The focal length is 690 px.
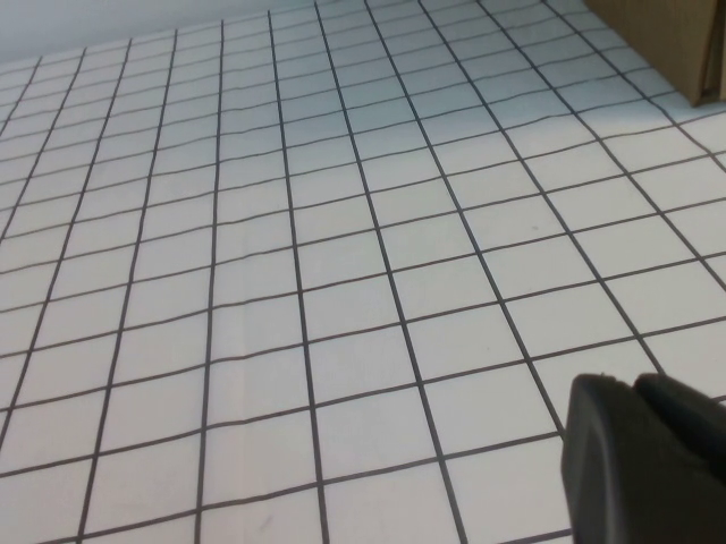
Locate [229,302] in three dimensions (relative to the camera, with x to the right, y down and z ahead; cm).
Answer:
(-7.3, 1.2, 36.8)

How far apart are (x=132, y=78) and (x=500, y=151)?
375mm

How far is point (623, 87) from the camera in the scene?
1.521 feet

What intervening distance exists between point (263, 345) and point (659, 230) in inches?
8.13

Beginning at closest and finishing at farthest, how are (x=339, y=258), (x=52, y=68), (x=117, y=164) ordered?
(x=339, y=258), (x=117, y=164), (x=52, y=68)

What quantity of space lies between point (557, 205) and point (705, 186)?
0.250ft

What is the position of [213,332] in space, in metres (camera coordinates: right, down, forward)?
(-0.077, 0.028, 0.353)

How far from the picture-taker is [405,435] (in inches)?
11.17

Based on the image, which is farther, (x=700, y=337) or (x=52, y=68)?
(x=52, y=68)

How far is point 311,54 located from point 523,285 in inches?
13.97

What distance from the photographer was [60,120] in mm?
593

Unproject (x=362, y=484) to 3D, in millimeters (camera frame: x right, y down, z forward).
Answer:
(-1, 80, 270)

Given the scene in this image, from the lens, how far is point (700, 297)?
1.022ft

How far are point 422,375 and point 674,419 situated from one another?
0.686 feet

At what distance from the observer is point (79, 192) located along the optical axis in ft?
1.608

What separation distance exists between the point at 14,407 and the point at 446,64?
0.387 metres

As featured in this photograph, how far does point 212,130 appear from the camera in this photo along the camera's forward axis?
527 millimetres

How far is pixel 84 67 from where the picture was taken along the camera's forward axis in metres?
0.683

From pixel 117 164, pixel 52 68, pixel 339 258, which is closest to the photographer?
pixel 339 258

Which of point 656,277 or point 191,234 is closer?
point 656,277

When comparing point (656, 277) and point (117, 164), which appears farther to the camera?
point (117, 164)

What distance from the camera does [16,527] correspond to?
0.932 ft

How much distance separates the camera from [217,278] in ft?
1.267
